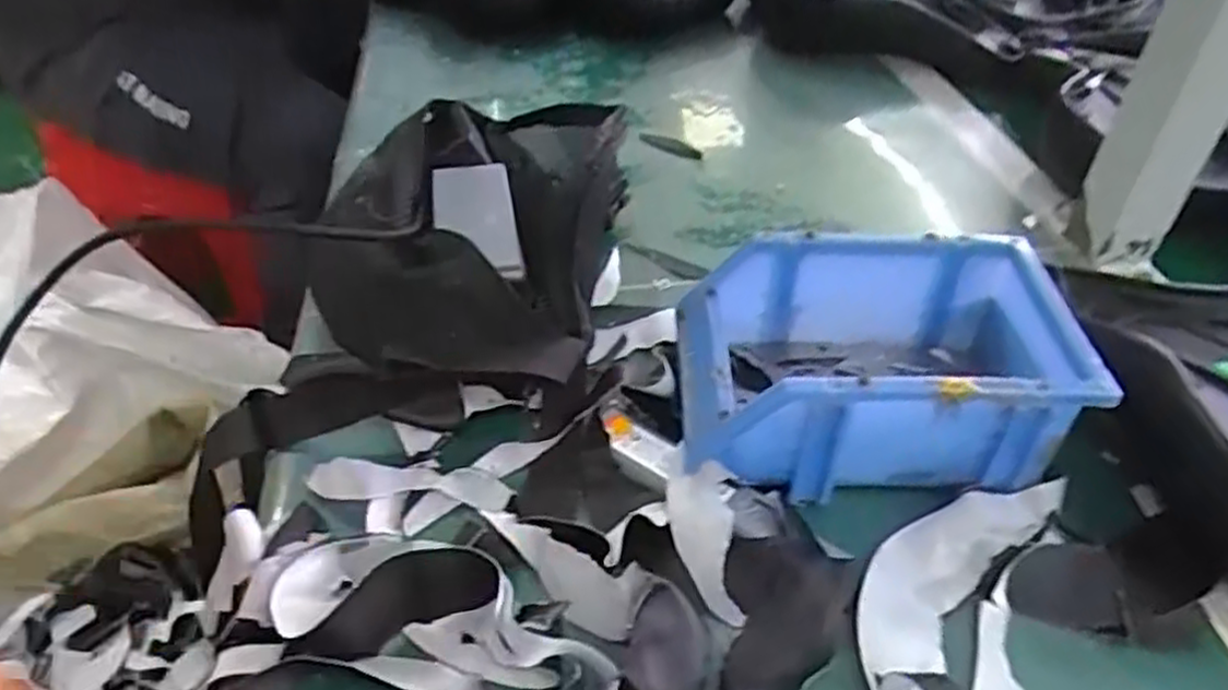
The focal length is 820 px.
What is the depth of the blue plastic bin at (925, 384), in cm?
40.6
